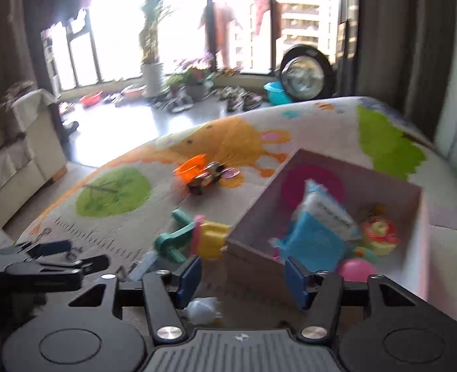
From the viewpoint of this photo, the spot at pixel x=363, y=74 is 25 inches away.
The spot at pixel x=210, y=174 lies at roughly 15 inches from the camera.
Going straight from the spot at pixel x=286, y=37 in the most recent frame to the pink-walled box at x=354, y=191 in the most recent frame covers 93 inches.
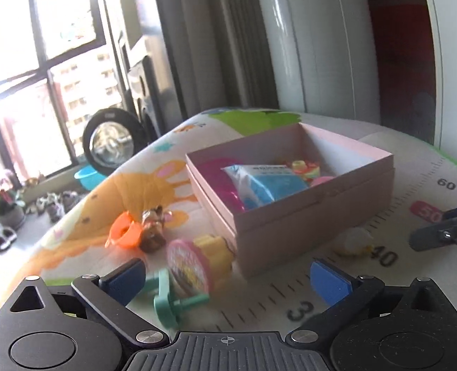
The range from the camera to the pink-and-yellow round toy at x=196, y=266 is 8 inches.
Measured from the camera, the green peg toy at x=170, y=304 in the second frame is 7 inches away.
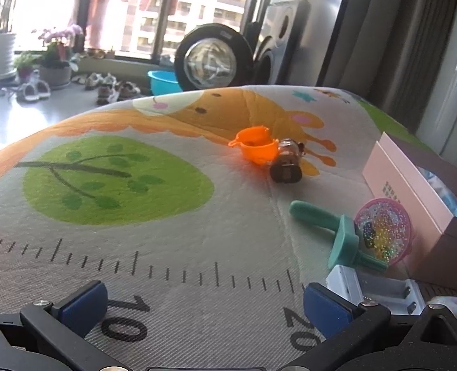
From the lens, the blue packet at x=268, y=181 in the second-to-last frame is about 11 inches away.
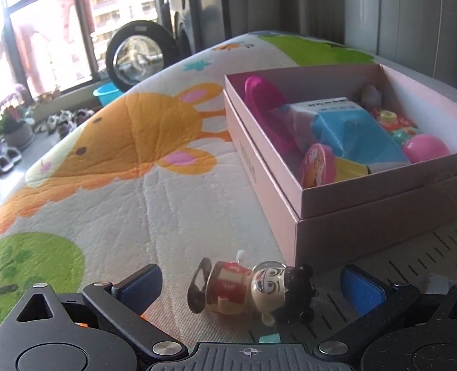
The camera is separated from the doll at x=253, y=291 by 5 inches.
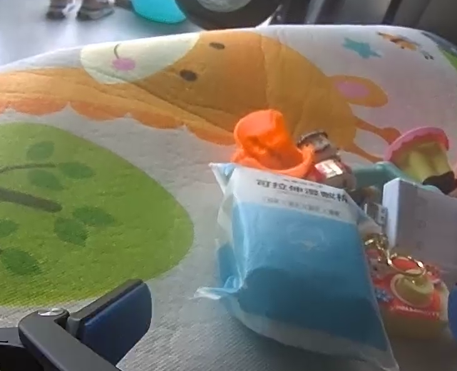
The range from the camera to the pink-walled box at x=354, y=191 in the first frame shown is 13 inches.
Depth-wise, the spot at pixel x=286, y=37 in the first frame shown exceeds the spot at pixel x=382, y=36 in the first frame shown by 62 inches.
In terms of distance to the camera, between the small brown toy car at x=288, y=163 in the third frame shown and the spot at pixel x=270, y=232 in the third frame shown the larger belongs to the small brown toy car at x=288, y=163 in the third frame shown.
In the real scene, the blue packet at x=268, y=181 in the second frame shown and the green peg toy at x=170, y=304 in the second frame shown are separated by 6 inches, point to point.
